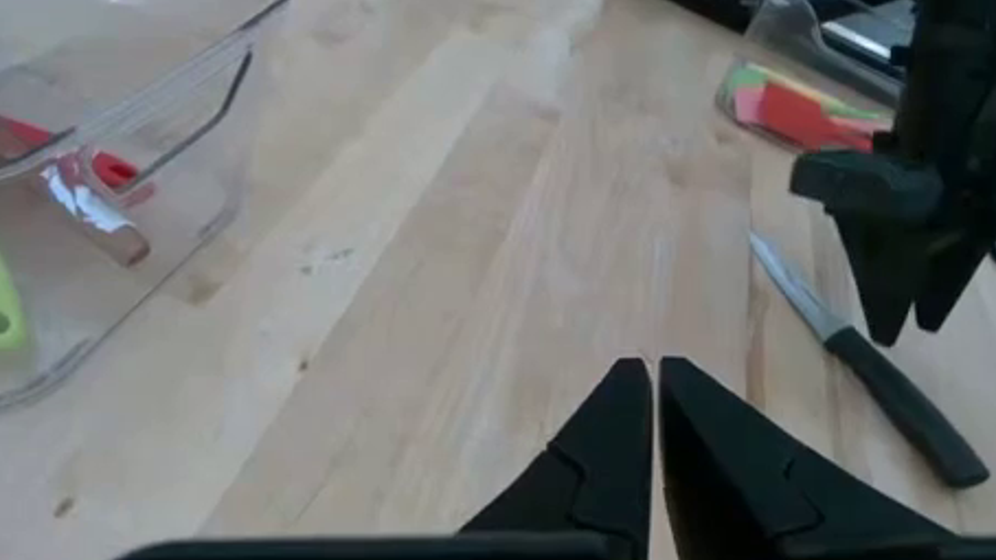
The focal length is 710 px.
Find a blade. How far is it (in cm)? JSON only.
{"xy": [821, 317], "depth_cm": 41.3}
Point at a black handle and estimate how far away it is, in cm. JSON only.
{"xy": [922, 424], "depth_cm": 36.7}
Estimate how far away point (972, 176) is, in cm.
31.8
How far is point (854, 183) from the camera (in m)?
0.292
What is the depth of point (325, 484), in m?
0.243
